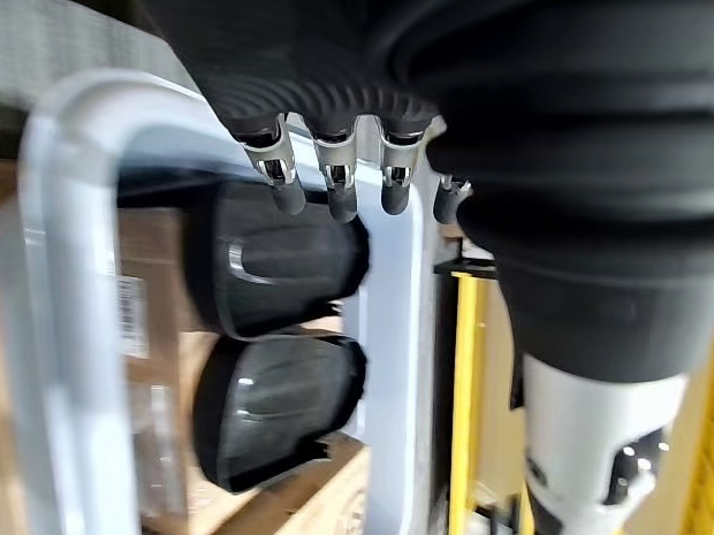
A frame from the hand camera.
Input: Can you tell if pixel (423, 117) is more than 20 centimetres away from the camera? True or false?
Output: False.
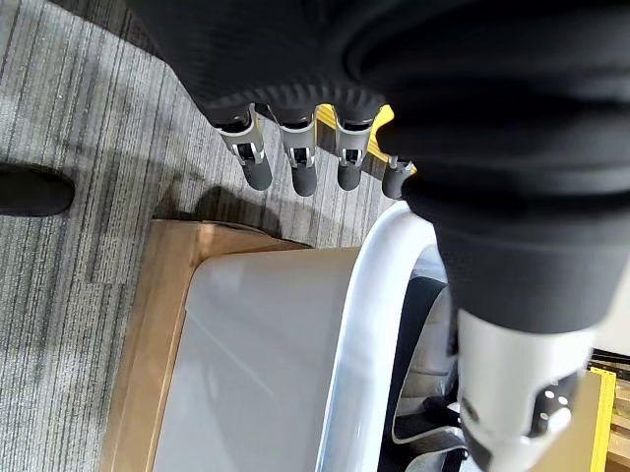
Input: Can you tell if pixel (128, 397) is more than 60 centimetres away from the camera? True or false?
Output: False.
